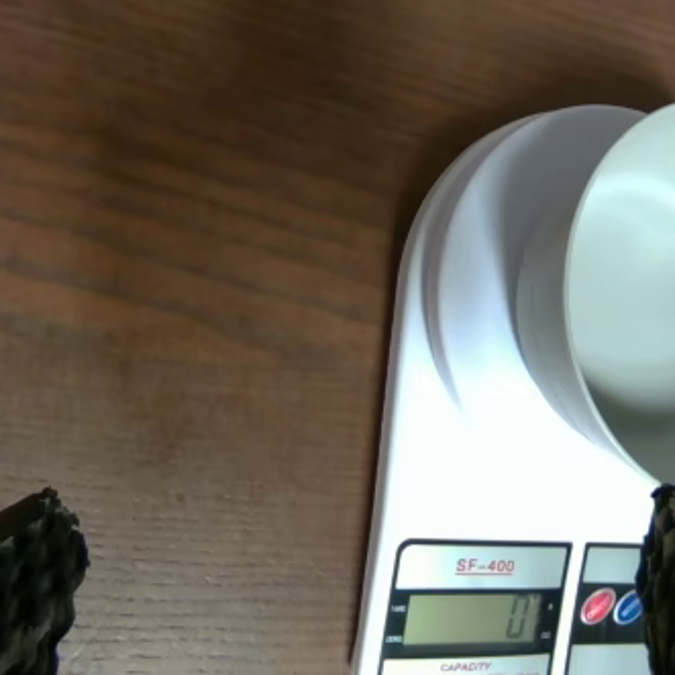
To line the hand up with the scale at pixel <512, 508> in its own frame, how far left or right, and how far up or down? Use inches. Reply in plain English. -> The sideways and vertical offset from the gripper's axis to the scale at pixel <512, 508> is 2 in to the right and 4 in down.
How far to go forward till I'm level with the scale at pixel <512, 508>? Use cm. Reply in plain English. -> Along the gripper's pointing direction, the scale at pixel <512, 508> lies ahead of the fingertips by 11 cm.
